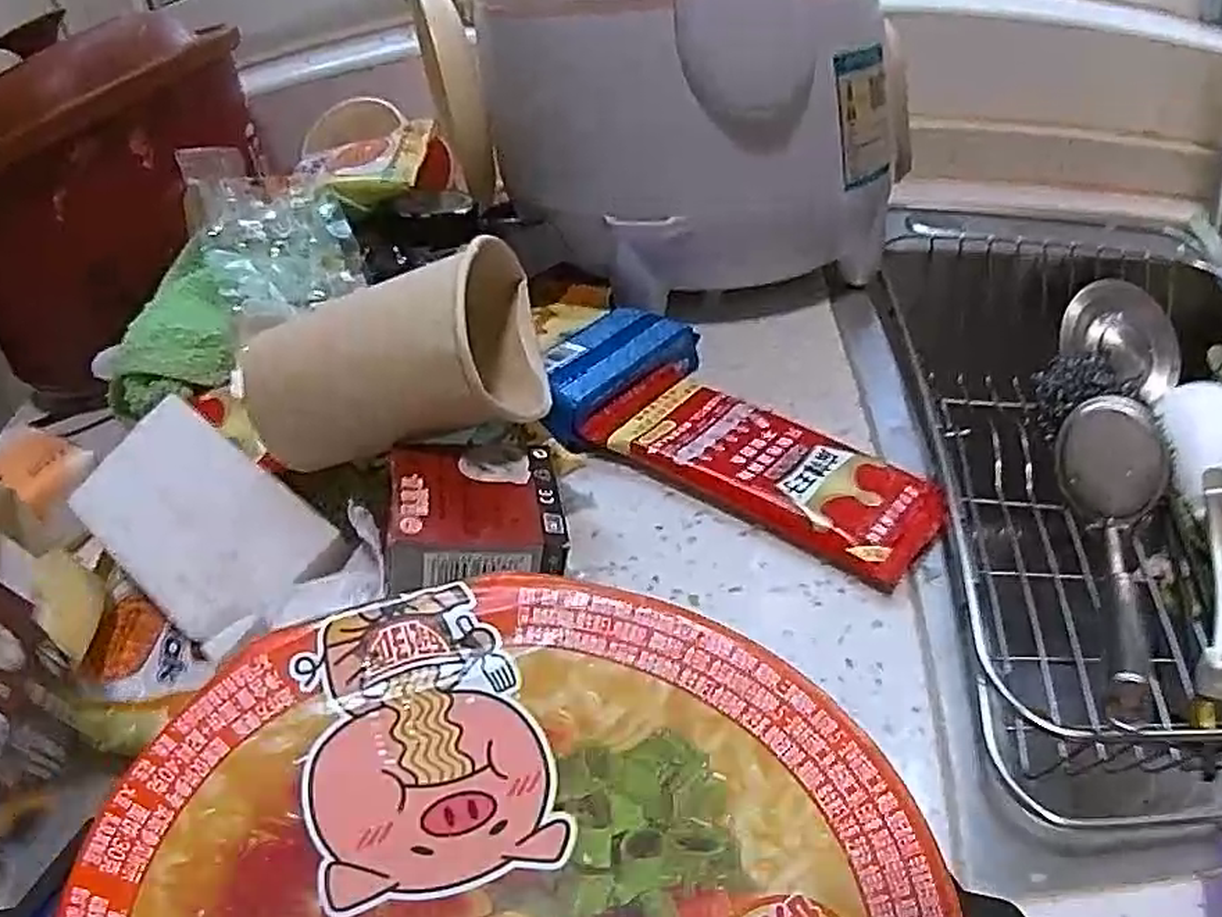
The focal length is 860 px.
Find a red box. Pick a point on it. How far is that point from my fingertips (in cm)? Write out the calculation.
Where the fingertips would meet: pixel (497, 815), depth ≈ 12.9 cm
Red box: pixel (474, 520), depth ≈ 24.2 cm
Ahead = object depth − fingertip depth = 24.2 − 12.9 = 11.3 cm
Right of the fingertips ≈ -0.6 cm
Down from the fingertips ≈ -5.3 cm
Distance = √(ahead² + right² + down²) = √(11.3² + (-0.6)² + (-5.3)²) = 12.5 cm
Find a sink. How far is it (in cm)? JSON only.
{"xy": [1176, 520], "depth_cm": 32.6}
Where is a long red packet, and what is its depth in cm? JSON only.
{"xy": [774, 478], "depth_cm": 30.0}
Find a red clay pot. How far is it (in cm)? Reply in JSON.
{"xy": [79, 185], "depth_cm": 38.2}
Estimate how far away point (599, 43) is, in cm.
30.3
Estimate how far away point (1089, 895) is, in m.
0.178
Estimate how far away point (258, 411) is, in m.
0.272
